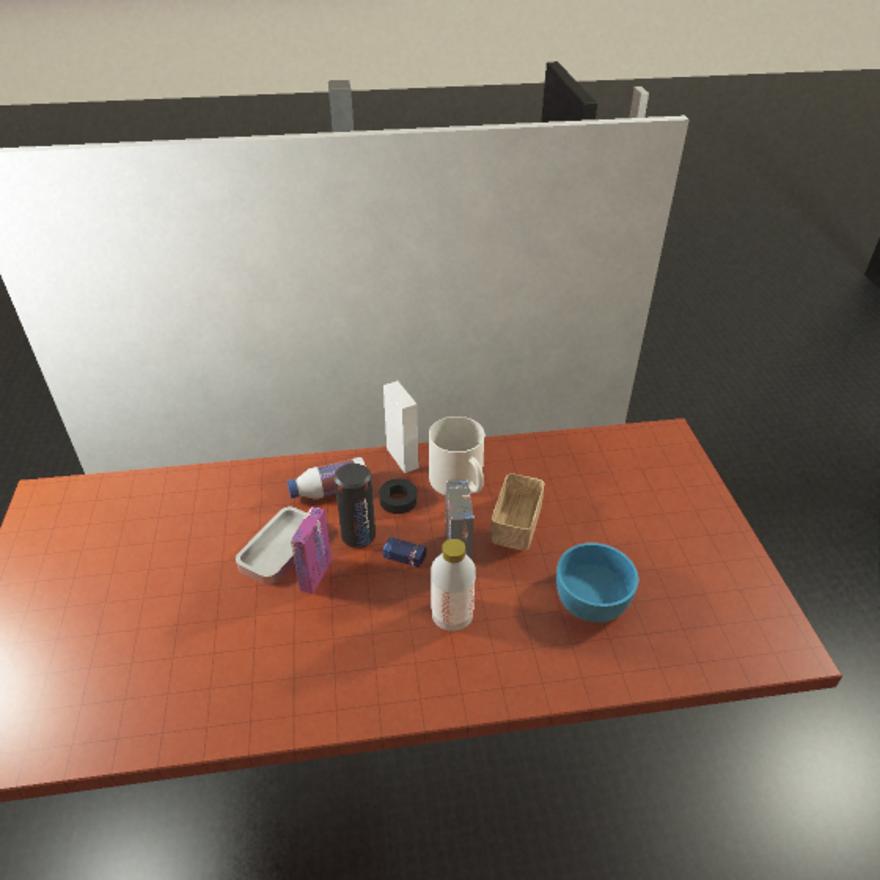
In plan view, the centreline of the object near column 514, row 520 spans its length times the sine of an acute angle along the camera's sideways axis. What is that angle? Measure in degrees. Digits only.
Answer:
17
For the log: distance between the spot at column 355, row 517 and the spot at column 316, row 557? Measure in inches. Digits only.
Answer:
3
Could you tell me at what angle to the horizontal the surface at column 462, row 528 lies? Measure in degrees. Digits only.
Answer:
90
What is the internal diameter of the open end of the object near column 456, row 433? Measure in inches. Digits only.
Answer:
3
